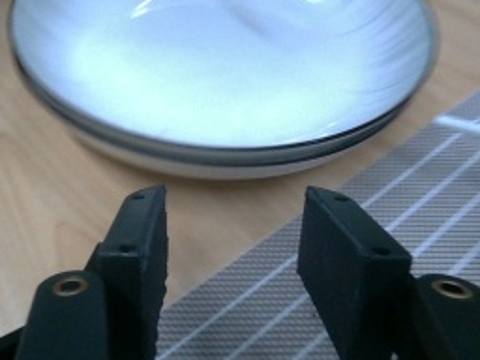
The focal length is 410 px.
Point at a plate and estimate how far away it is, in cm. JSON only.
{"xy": [218, 77], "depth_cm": 19.3}
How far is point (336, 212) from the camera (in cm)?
8.6
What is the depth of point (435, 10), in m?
0.252
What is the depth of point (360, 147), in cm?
18.1
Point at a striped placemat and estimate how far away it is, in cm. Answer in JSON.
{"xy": [477, 201], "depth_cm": 16.4}
